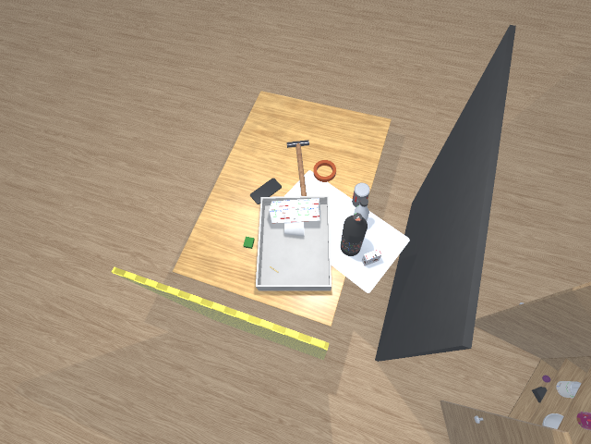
Input: How far is the hammer at 300,162 from me, looking through this camera?
(1) 0.4 m (2) 3.2 m (3) 0.8 m (4) 1.6 m
Output: (4) 1.6 m
Input: what's the real distance the hammer at 300,162 to the can at 360,193
(1) 0.4 m (2) 0.2 m
Output: (1) 0.4 m
Input: Camera-to-spot at 331,211 range?
(1) 0.6 m (2) 0.3 m (3) 1.5 m (4) 0.9 m
Output: (3) 1.5 m
Input: What depth would a depth sensor at the camera report for the can at 360,193?
(1) 8.5 m (2) 1.4 m (3) 4.7 m (4) 2.6 m
Output: (2) 1.4 m
Input: the depth at the phone at 266,191?
(1) 1.6 m (2) 2.7 m
Output: (1) 1.6 m
